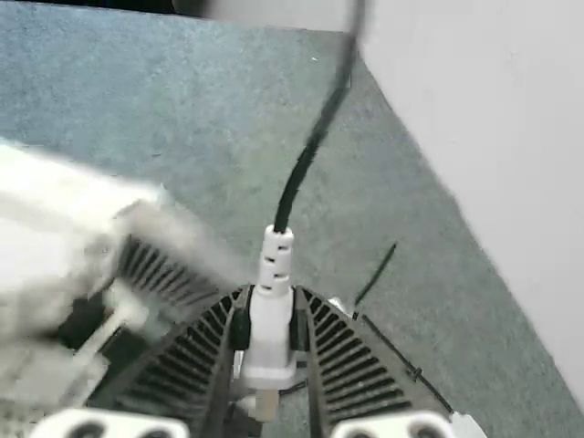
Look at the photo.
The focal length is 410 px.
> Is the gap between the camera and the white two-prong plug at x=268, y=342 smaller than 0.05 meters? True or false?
False.
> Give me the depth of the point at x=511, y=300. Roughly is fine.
0.54 meters.
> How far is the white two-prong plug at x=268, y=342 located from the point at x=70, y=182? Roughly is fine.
0.07 meters.
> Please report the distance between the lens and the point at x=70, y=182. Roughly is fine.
0.12 meters.
